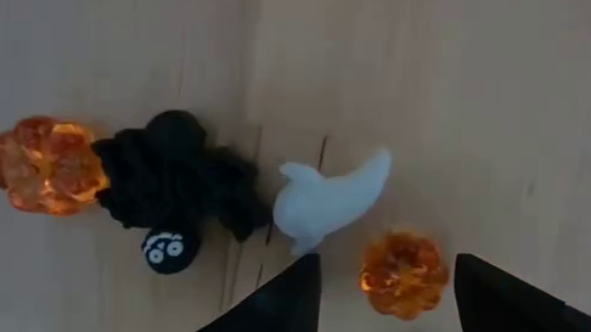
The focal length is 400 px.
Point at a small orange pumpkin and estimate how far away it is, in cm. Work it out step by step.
Position in the image: (404, 274)
Edge pixels: (362, 262), (445, 286)
Size in the image = sqrt((445 - 362)**2 + (286 - 262)**2) = 86 px
Real size ~ 2.3 cm
Distance from the camera = focal length * real size / size in the image = 400 * 2.3 / 86 = 10.7 cm
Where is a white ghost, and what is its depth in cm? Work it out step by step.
Position in the image: (326, 201)
Edge pixels: (272, 212), (378, 197)
Size in the image = sqrt((378 - 272)**2 + (212 - 197)**2) = 107 px
Real size ~ 2.8 cm
Distance from the camera = focal length * real size / size in the image = 400 * 2.8 / 107 = 10.5 cm
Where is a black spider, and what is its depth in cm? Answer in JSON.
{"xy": [175, 183], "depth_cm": 9.0}
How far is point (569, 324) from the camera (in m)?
0.07
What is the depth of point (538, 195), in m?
0.11
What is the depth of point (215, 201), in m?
0.09
